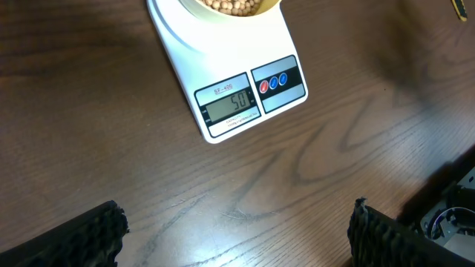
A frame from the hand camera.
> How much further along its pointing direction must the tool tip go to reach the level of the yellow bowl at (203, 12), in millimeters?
About 165mm.
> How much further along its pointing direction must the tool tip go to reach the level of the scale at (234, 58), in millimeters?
About 210mm.
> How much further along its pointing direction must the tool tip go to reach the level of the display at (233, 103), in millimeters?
About 190mm.
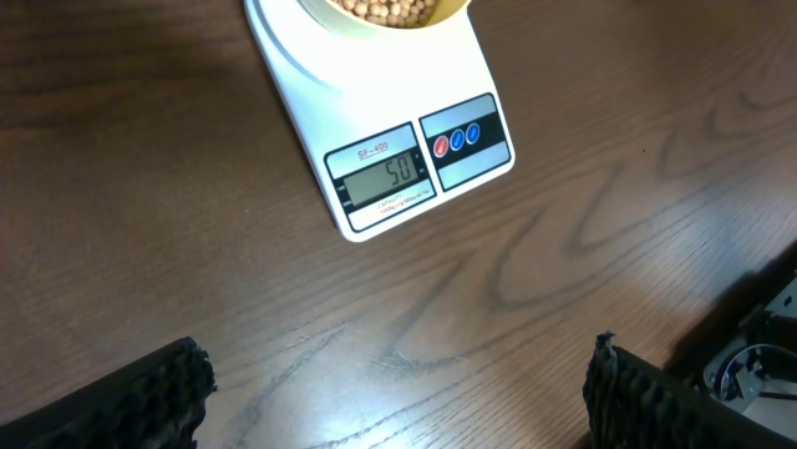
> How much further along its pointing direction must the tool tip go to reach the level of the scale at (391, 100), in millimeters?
About 209mm.
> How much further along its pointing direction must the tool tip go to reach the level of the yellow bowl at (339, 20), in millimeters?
About 164mm.
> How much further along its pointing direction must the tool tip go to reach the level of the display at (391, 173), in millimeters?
About 191mm.
